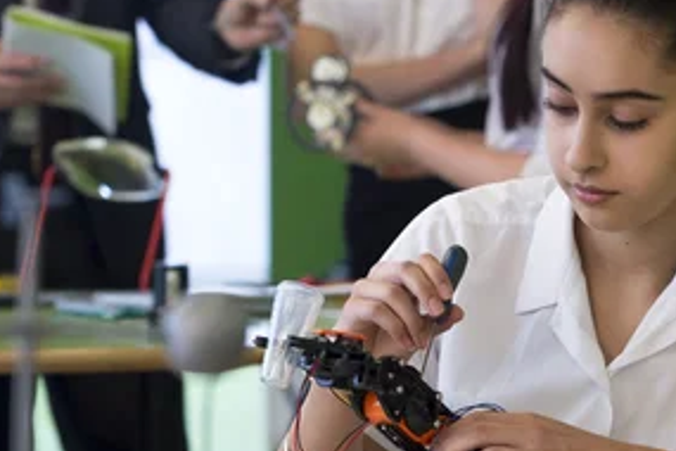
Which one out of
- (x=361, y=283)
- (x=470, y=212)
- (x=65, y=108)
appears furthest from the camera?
(x=65, y=108)

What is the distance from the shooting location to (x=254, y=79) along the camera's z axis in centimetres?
457

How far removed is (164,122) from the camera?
4.51m

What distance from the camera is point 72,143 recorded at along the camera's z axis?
438cm

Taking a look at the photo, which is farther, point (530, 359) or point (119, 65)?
point (119, 65)

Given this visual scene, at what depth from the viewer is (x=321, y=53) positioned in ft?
15.1

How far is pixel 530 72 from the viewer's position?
159 inches

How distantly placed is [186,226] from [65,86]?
1.44 ft

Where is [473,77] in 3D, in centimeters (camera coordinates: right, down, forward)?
(32, -35, 455)

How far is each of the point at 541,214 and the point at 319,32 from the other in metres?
2.67

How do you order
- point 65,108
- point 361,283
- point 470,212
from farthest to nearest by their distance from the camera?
1. point 65,108
2. point 470,212
3. point 361,283

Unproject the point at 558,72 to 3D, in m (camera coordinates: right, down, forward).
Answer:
(0.20, -0.14, 1.77)

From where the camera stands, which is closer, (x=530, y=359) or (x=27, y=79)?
(x=530, y=359)

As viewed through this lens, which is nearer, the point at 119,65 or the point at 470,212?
the point at 470,212

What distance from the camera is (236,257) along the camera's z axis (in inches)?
181

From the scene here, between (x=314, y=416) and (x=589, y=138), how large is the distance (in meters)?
0.35

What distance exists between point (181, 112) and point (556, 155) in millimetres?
2802

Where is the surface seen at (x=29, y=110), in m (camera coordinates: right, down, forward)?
(-0.68, -0.25, 4.35)

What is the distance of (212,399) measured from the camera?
4.66m

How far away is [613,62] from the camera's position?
1.77m

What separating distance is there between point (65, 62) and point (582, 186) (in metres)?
2.81

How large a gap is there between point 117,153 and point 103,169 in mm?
61

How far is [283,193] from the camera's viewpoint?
182 inches
